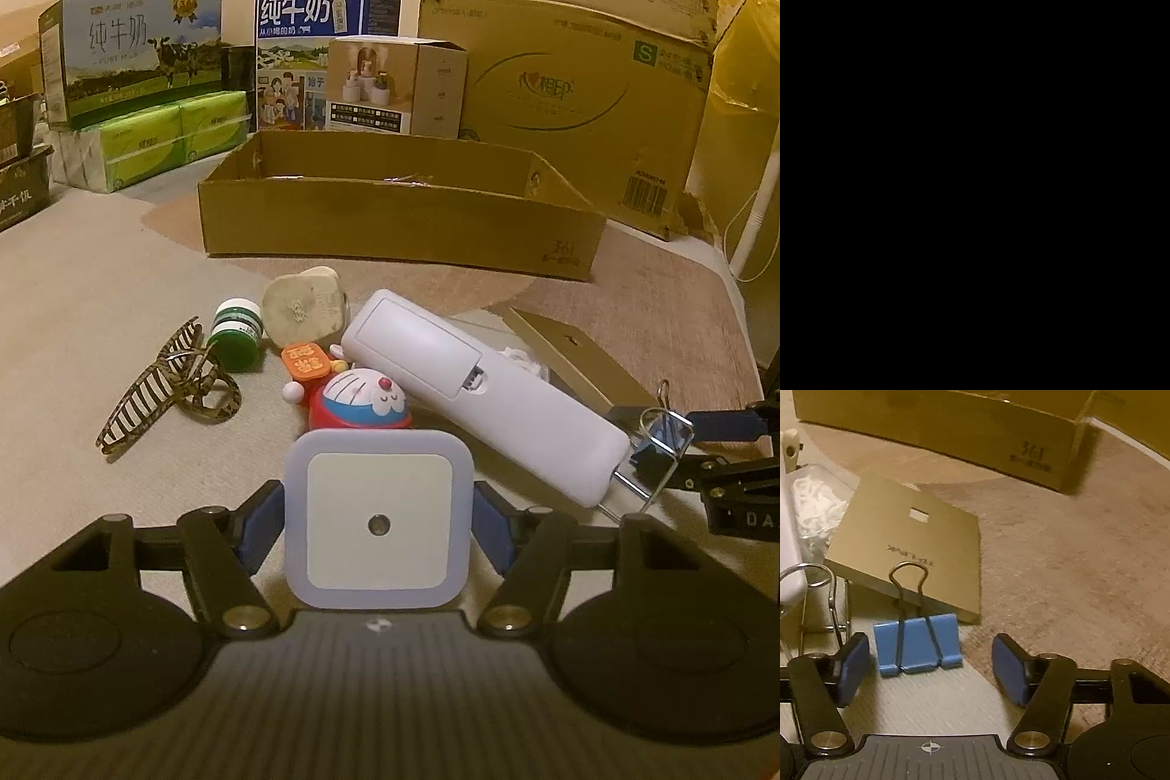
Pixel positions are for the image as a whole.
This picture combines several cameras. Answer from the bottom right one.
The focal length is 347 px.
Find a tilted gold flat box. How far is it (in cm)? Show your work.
Position in the image: (913, 538)
Edge pixels: (842, 518), (981, 576)
Span in the image = sqrt((981 - 842)**2 + (576 - 518)**2) = 151 px
True span ~ 8.7 cm
Distance = focal length * true span / span in the image = 347 * 8.7 / 151 = 20.0 cm
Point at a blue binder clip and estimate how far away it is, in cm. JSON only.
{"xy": [917, 645], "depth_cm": 16.1}
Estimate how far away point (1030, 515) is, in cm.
26.1
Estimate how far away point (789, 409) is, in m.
0.44
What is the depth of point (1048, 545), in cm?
23.6
